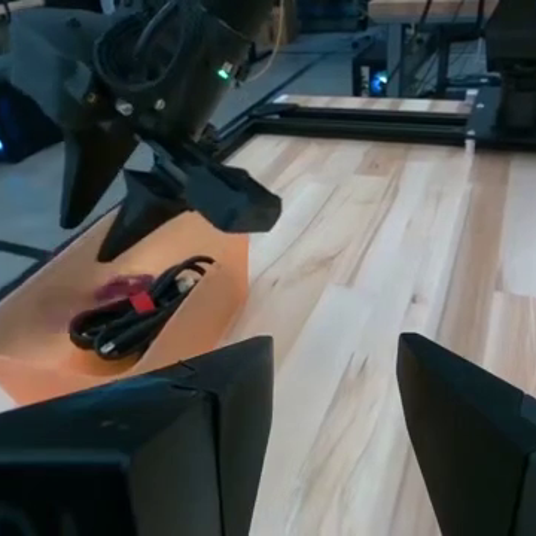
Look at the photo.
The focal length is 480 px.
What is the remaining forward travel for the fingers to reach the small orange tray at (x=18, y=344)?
0.197 meters ahead.
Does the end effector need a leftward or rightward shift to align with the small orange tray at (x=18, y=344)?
Hmm, left.
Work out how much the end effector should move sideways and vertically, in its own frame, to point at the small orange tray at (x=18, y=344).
Move 0.197 meters left and 0.104 meters down.
